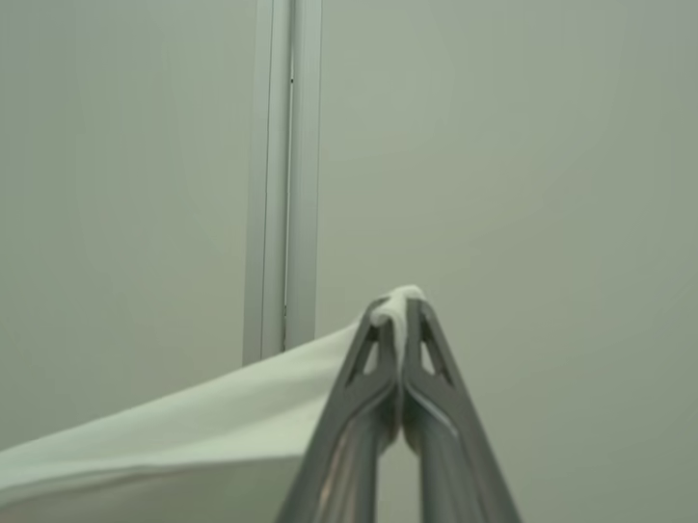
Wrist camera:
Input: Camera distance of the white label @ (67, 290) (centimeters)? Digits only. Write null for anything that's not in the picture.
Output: null
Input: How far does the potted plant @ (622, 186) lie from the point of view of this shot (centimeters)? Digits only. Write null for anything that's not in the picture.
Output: null
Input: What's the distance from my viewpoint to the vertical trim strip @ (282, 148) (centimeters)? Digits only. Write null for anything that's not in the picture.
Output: 53.6
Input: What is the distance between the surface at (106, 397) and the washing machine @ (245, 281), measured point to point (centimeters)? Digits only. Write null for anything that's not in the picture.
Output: null
